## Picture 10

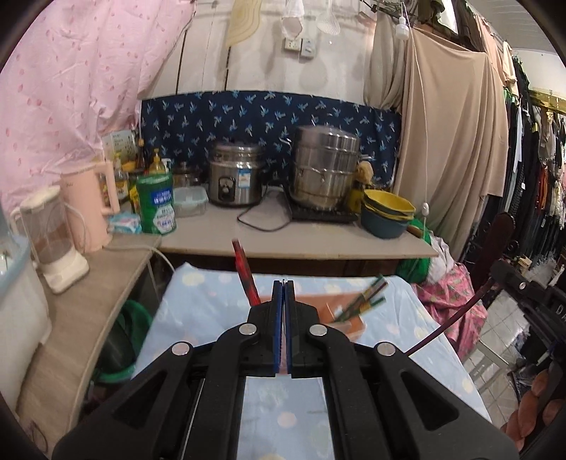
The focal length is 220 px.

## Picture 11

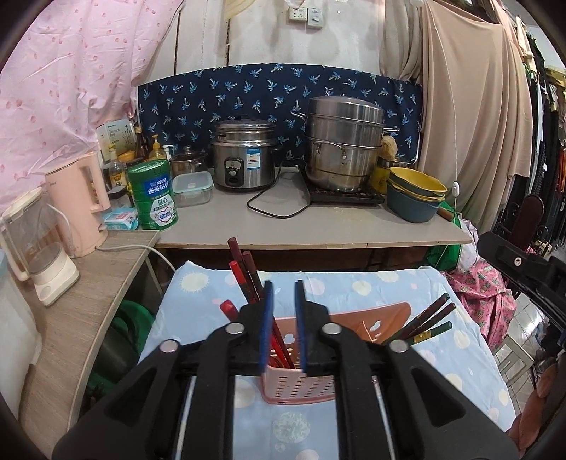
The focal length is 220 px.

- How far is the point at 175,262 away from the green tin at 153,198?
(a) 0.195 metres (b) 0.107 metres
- (a)
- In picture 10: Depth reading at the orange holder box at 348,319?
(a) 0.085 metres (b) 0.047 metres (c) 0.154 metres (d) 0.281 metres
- (d)
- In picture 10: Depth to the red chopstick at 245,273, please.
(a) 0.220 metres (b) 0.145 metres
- (a)
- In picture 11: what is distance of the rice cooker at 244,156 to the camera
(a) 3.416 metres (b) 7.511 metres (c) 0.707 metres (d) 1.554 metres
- (c)
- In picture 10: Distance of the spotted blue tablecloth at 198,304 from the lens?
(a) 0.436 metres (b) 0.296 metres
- (a)
